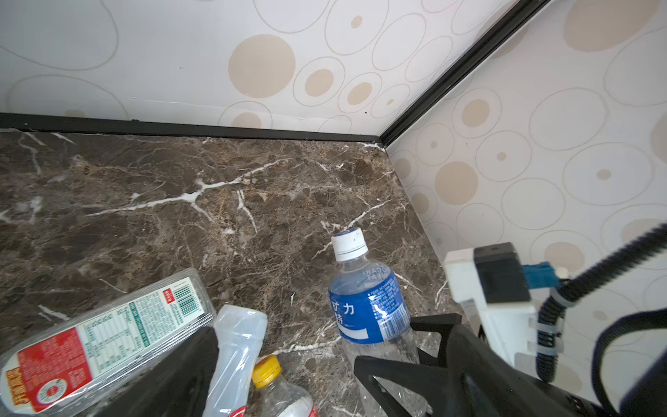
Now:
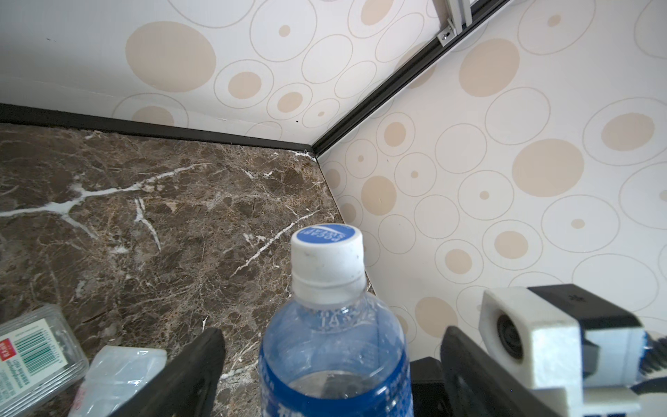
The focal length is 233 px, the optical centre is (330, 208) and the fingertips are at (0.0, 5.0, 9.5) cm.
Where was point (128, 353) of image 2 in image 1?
[241, 311]
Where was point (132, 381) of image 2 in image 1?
[246, 334]
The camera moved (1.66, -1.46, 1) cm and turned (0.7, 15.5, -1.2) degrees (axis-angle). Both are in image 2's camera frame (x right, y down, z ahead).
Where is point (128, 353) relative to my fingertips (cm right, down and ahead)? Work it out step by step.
Match in image 1: (241, 311)
Lens distortion: small
Without the rotation = (241, 311) rotated by (-0.7, -15.5, 1.2) degrees = (155, 329)
Parallax in x = 155 - 128 = 27 px
Pixels from centre = 155 - 330 = -175 px
Depth = (focal length · move right - pixels from centre · move ahead) / parallax = (233 · 1.66 - (-175) · 1) / 27 = (386.78 - (-175)) / 27 = 561.78 / 27 = 20.8 cm
Right of the camera ≈ -18.1 cm
Down from the camera ≈ 12.1 cm
From the fingertips = (right, down, depth) - fingertips = (-18.1, 12.1, 20.8) - (0.0, 5.0, 9.5) = (-18.1, 7.1, 11.3) cm
Would closing now pinch that exact spot? no
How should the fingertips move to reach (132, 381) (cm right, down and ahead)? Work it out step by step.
Match in image 1: (246, 334)
Lens distortion: small
Without the rotation = (246, 334) rotated by (-0.7, -15.5, 1.2) degrees = (161, 355)
Parallax in x = 161 - 132 = 29 px
Pixels from centre = 161 - 330 = -169 px
Depth = (focal length · move right - pixels from centre · move ahead) / parallax = (233 · 1.66 - (-169) · 1) / 29 = (386.78 - (-169)) / 29 = 555.78 / 29 = 19.2 cm
Right of the camera ≈ -16.3 cm
Down from the camera ≈ 13.4 cm
From the fingertips = (right, down, depth) - fingertips = (-16.3, 13.4, 19.2) - (0.0, 5.0, 9.5) = (-16.3, 8.4, 9.7) cm
Would closing now pinch that exact spot? no
